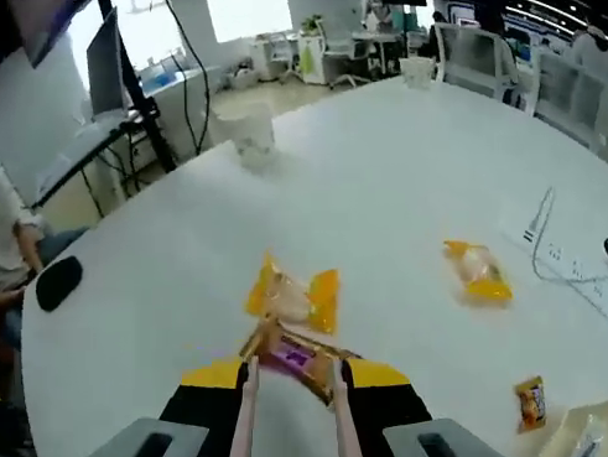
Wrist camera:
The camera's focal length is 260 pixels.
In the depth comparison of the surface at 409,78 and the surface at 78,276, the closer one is the surface at 78,276.
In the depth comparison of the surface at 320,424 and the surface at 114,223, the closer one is the surface at 320,424.
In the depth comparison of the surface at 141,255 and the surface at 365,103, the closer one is the surface at 141,255.
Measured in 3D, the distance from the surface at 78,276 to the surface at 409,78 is 849mm.
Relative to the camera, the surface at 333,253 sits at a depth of 246mm.
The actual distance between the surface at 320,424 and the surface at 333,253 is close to 152mm.
